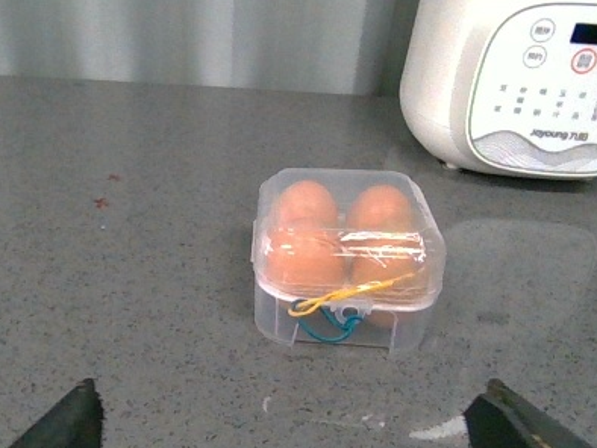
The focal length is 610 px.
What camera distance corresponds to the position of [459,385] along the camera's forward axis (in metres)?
0.313

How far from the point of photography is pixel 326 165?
564 millimetres

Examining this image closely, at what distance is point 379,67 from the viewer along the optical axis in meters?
0.764

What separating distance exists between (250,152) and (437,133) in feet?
0.548

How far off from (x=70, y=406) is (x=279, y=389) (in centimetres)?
21.5

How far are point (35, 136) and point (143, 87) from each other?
20.9cm

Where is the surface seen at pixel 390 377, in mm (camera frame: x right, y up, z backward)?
(46, -79, -311)

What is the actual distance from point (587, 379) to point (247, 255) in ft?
0.686

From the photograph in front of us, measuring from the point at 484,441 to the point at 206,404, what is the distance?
0.663 ft

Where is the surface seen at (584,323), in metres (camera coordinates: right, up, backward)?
(0.169, -0.060, -0.376)

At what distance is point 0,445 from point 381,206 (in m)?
0.235

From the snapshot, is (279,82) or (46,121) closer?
(46,121)

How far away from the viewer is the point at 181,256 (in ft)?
1.298

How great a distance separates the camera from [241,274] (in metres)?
0.383

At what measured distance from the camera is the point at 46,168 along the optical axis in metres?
0.502

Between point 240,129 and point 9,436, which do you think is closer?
point 9,436

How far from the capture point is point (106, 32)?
721 mm

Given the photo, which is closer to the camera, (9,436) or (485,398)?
(485,398)

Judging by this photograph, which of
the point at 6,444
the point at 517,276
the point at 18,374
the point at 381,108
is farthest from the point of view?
the point at 381,108

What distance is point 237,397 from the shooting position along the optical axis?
0.934 ft

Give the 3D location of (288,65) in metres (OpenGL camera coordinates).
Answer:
(-0.014, 0.191, -0.755)

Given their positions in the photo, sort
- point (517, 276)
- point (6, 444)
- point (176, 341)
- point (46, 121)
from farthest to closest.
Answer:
point (46, 121)
point (517, 276)
point (176, 341)
point (6, 444)

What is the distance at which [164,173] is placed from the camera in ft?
1.683
